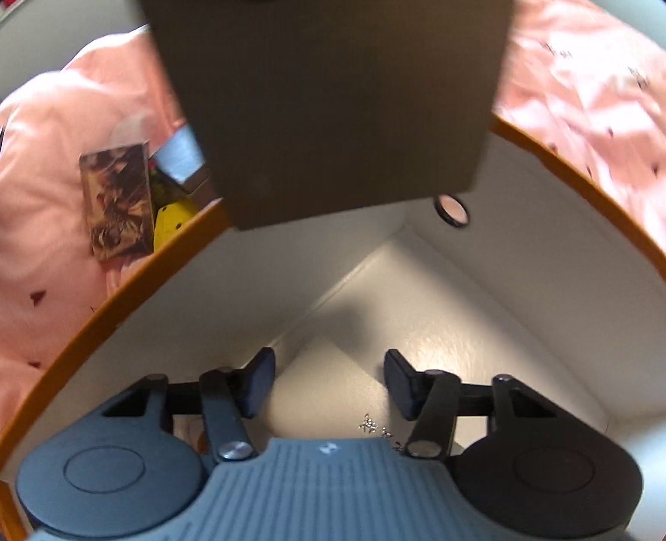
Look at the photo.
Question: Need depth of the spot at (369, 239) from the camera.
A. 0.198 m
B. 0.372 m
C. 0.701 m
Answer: A.

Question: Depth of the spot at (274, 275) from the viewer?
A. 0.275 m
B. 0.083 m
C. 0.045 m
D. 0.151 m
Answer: D.

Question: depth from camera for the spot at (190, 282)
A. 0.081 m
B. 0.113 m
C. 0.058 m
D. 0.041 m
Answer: B.

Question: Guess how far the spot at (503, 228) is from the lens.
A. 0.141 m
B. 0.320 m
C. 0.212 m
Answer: A.

